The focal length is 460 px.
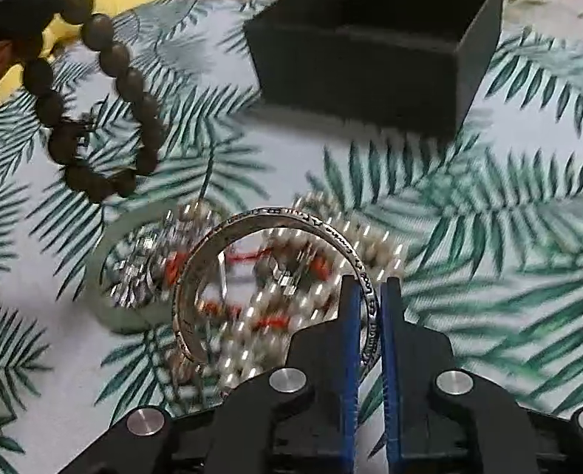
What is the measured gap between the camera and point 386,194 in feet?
0.712

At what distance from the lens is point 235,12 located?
39.9 centimetres

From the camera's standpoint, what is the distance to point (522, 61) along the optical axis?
26.4 centimetres

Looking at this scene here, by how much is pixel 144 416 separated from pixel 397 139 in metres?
0.204

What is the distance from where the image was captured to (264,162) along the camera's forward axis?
25.1cm

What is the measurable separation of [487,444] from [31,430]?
0.199m

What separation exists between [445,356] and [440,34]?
27.8 centimetres

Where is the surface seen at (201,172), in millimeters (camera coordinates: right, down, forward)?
(-52, -36, 256)

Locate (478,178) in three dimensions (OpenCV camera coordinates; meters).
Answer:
(0.092, -0.028, 0.210)

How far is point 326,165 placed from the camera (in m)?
0.239

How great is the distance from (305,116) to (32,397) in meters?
0.220

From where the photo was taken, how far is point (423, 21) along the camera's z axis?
29.7 centimetres

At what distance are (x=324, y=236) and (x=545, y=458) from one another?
88 mm

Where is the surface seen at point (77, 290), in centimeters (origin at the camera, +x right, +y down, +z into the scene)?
(-11.3, 3.0, 22.1)

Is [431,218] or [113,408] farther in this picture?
[431,218]

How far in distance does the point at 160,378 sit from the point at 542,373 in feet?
0.496

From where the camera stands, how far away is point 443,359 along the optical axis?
3.58 inches

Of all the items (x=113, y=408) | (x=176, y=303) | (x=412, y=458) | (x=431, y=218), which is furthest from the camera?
(x=431, y=218)

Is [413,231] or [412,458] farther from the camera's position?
[413,231]

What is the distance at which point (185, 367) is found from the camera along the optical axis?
0.182 metres

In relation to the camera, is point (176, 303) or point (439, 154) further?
point (439, 154)

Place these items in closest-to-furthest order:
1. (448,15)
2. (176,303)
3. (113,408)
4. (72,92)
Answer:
(176,303), (113,408), (448,15), (72,92)

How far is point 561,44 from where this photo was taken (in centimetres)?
26.8
